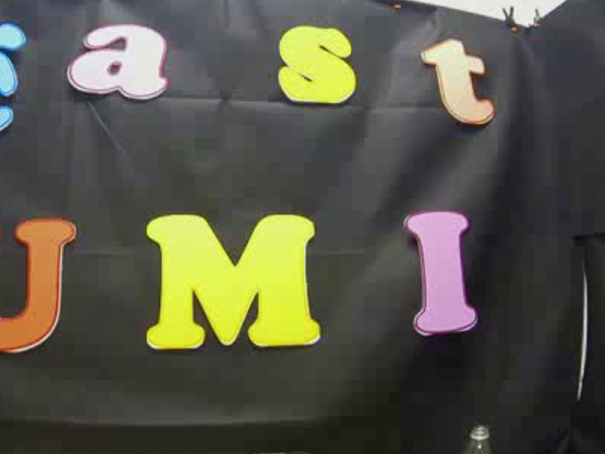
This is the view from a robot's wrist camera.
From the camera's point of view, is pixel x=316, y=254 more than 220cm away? no
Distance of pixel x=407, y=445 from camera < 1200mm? yes
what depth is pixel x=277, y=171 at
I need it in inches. approx. 40.0in
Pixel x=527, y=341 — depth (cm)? approx. 102.2cm
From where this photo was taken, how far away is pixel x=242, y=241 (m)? approx. 0.966m
